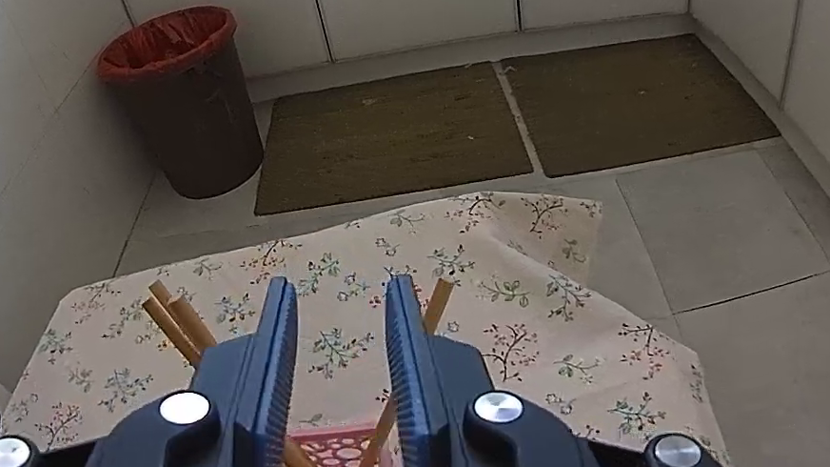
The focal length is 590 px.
### Does the bin measure less than 0.3 m from side to side? Reply YES or NO.
YES

### Please report the distance between the lens and the bin. Measure in metres. Number only.
0.932

### Need the bin's length. Measure in metres. Number only.
0.371

